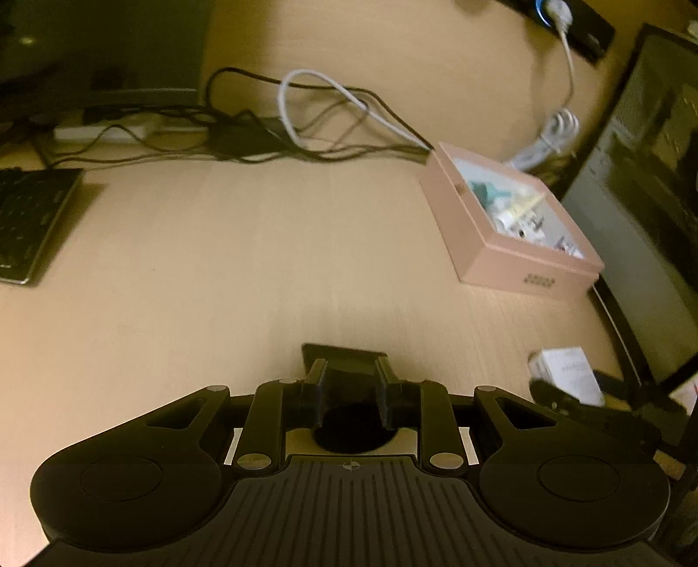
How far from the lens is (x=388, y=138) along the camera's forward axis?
0.453 metres

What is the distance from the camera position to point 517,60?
347 mm

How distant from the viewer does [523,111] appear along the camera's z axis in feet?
1.347

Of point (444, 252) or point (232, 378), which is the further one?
point (444, 252)

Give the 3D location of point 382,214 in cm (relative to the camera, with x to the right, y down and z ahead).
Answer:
(4.0, -8.2, 36.2)

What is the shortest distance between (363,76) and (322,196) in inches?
7.69

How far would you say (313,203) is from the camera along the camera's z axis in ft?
1.120

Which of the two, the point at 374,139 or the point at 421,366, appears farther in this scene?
the point at 374,139

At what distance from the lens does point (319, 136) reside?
1.463 ft

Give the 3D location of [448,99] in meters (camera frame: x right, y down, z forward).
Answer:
(0.150, -0.277, 0.405)

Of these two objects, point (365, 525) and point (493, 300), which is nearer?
point (365, 525)

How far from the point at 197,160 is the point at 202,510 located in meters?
0.395

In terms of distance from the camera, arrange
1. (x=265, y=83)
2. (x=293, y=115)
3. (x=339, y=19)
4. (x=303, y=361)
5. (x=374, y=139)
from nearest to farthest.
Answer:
(x=303, y=361)
(x=339, y=19)
(x=265, y=83)
(x=293, y=115)
(x=374, y=139)

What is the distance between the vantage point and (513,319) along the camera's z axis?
30.4cm

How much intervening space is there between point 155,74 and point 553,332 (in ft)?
1.647

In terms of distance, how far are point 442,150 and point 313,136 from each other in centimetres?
19.1

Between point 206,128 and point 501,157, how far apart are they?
0.472m

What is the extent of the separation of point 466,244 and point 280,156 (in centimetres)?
25.7

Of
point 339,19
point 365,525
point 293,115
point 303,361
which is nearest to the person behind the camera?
point 365,525

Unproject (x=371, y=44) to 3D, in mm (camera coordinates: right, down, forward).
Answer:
(33, -323, 342)

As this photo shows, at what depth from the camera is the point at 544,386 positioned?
0.754 feet

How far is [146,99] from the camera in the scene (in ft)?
0.788

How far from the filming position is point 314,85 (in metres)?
0.377
